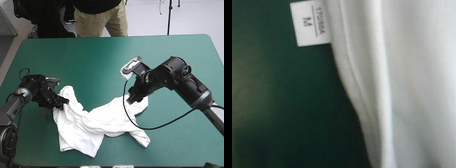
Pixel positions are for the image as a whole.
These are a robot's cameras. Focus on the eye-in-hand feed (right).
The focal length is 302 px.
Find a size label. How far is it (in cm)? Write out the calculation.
Pixel: (309, 24)
Edges: (293, 26), (325, 20)
Span in pixels = √((325 − 293)² + (26 − 20)²) = 33 px
Physical span ≈ 1.1 cm
Distance from the camera = focal length × physical span ÷ span in pixels = 302 × 1.1 ÷ 33 = 10.1 cm
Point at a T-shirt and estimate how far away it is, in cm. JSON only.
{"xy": [455, 97], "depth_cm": 10.6}
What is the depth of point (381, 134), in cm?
10.7
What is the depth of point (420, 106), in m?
0.109
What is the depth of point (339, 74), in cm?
11.2
